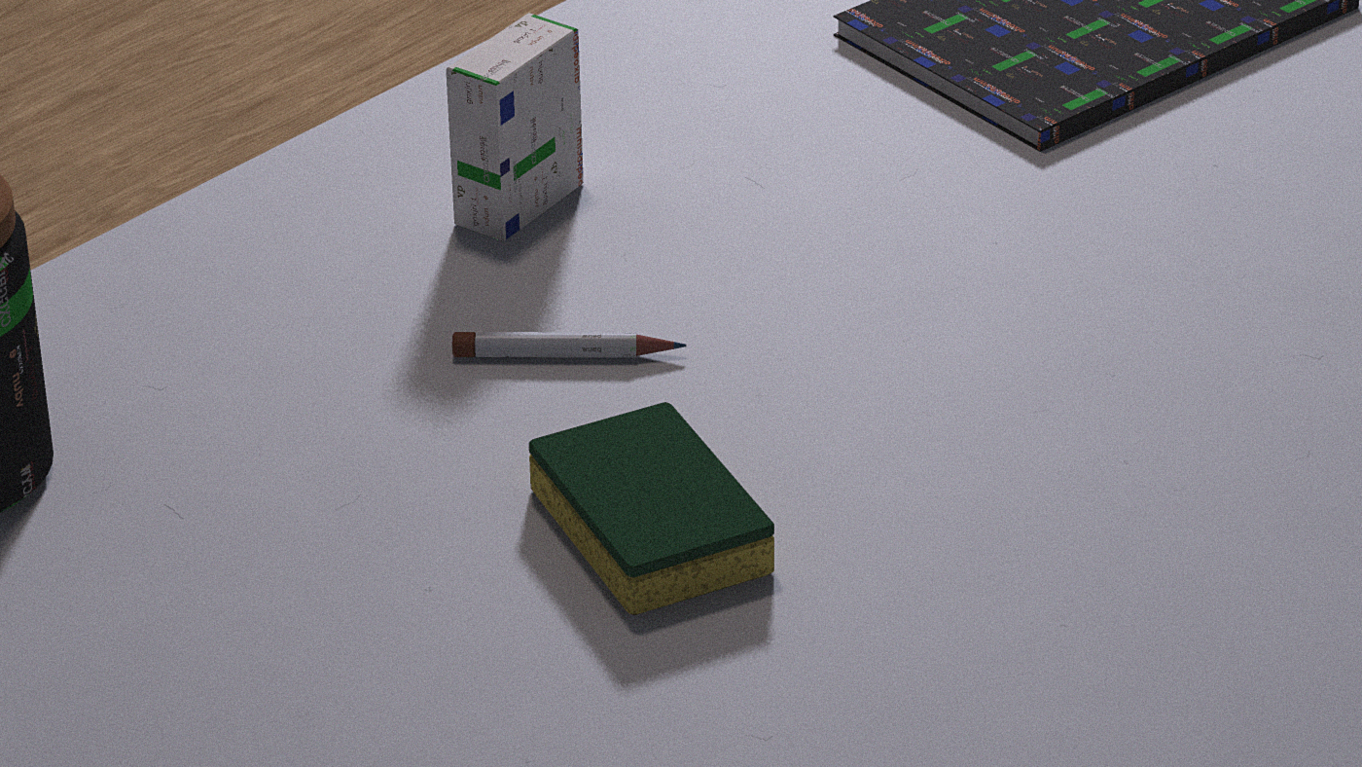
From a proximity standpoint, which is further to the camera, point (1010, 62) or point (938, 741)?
point (1010, 62)

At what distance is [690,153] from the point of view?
1.98m

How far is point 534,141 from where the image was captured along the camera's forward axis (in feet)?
6.26

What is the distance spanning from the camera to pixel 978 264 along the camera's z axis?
6.203 ft

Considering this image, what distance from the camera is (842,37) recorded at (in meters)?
2.08

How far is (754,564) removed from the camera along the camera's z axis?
1678 mm

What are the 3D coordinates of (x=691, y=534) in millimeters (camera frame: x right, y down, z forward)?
(4, 63, 1668)

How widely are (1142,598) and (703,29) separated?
53.1 centimetres

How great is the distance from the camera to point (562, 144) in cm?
193.0

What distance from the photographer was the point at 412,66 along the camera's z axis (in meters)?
3.87

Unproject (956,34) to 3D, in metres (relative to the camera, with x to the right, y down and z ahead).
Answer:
(0.143, -0.180, 2.053)

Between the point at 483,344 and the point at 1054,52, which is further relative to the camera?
the point at 1054,52

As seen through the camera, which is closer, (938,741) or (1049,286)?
(938,741)

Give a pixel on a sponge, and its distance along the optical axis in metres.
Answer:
(651, 507), 1.684 metres

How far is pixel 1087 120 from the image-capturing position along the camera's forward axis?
6.527ft

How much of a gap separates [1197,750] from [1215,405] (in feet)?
0.81

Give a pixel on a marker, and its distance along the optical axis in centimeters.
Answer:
(557,345), 182.2 centimeters

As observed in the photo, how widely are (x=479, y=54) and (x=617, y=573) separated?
334 millimetres

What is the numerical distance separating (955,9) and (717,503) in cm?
47.9
